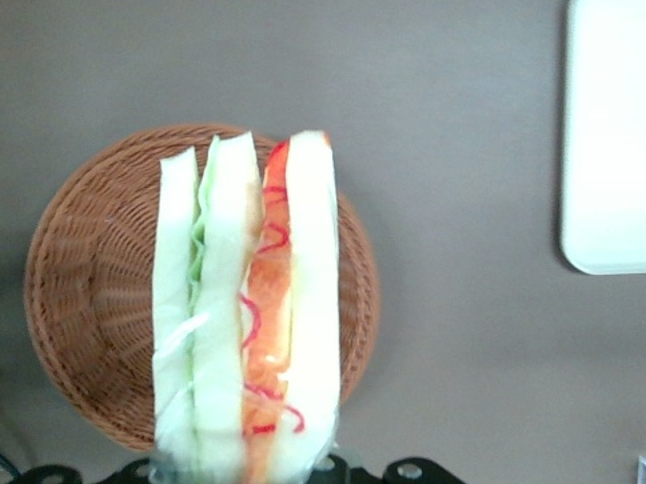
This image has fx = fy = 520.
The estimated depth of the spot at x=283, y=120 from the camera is 0.463m.
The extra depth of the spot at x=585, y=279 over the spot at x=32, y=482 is 0.392m.
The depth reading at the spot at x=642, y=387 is 0.514m.
